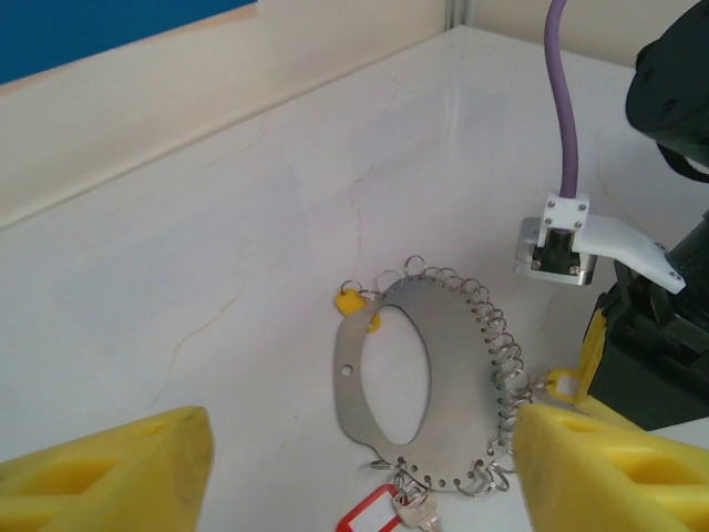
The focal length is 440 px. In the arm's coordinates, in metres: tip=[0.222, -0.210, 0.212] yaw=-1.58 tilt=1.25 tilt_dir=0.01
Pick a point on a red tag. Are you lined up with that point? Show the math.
Red tag: at (374, 514)
Going straight down, the gripper lands: below the image
Gap right in the image ≈ -0.007 m
Gap up in the image ≈ 0.040 m
Image right, in the arm's axes = (cos(yaw), sin(yaw)) = (cos(-1.58), sin(-1.58)) = (-0.009, -1.000)
Image up, in the arm's axes = (-sin(yaw), cos(yaw)) = (1.000, -0.009)
Move = gap right × image right + gap up × image up = -0.007 × (-0.009, -1.000) + 0.040 × (1.000, -0.009) = (0.040, 0.007) m
Goal = tip + move = (0.222, -0.210) + (0.040, 0.007) = (0.262, -0.203) m
Length of the move = √(0.040² + 0.007²) = 0.041 m
Lined up (within 0.02 m)? 0.041 ≥ 0.02, so no
